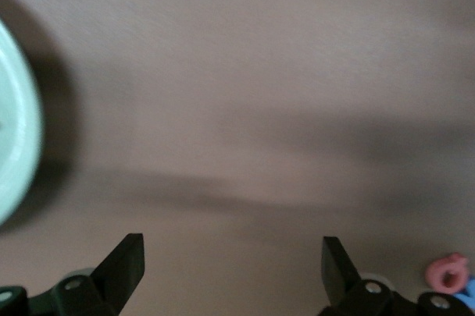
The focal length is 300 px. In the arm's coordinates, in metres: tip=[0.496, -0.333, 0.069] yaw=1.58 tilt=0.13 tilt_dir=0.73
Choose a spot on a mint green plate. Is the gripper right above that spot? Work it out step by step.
Mint green plate: pixel (19, 100)
Going straight down, the gripper lands at: (231, 198)
Error right in the picture ≈ -0.130 m
Error up in the picture ≈ 0.081 m
Picture right, in the arm's axes = (cos(yaw), sin(yaw)) = (cos(1.58), sin(1.58)) = (-0.009, 1.000)
Picture up, in the arm's axes = (-sin(yaw), cos(yaw)) = (-1.000, -0.009)
Move = error right × picture right + error up × picture up = -0.130 × (-0.009, 1.000) + 0.081 × (-1.000, -0.009) = (-0.080, -0.131) m
New position = tip + move = (0.496, -0.333) + (-0.080, -0.131) = (0.416, -0.464) m
Length of the move = √((-0.080)² + (-0.131)²) = 0.153 m
Lined up (within 0.02 m)? 0.153 ≥ 0.02, so no
